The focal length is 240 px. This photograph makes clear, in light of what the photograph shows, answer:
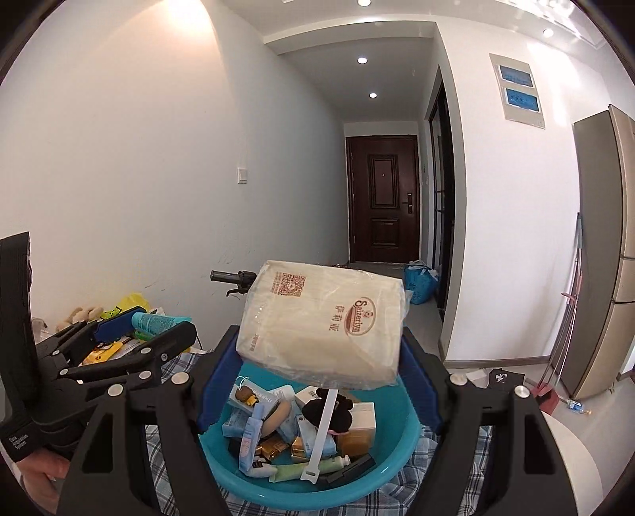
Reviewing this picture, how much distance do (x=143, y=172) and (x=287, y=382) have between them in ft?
2.866

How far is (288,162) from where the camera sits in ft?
6.154

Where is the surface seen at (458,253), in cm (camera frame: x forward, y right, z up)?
(138.8, 91.5, 7.5)

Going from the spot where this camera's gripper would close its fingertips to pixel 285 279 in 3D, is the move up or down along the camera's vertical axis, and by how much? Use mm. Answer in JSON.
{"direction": "up", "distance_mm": 30}

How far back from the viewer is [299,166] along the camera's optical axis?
6.897 ft

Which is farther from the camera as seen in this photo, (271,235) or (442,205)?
(442,205)

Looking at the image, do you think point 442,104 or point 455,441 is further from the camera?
point 442,104

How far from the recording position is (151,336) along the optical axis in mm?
162

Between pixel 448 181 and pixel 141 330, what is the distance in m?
2.516

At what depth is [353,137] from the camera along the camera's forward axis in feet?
12.262

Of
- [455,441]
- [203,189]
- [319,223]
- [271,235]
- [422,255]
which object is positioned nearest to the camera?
[455,441]

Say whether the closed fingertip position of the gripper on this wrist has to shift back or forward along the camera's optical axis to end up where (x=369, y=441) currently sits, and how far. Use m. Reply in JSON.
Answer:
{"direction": "forward", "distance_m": 0.142}

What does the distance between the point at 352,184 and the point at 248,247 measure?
3.012m

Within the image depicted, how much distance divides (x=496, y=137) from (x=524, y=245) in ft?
2.207

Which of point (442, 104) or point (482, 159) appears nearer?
point (482, 159)

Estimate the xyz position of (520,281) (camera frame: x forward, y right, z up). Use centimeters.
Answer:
(114.7, 130.0, -10.0)

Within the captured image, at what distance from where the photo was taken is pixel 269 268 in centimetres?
12.7

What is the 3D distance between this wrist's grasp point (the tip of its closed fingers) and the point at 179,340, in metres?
0.095

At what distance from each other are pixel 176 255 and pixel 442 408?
1078 mm

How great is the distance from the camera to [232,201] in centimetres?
127.0

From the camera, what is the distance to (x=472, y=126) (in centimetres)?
102.8

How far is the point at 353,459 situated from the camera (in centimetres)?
25.7

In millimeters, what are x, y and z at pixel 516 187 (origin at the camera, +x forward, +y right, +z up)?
(1028, 1181, 461)

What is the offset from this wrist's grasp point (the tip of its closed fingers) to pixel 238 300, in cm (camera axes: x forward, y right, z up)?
(125.0, -45.8, -17.0)

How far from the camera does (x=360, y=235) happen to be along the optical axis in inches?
164.10

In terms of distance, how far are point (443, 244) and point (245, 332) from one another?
2.575 meters

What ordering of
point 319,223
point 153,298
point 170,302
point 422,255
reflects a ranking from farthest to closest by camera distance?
point 422,255 > point 319,223 > point 170,302 > point 153,298
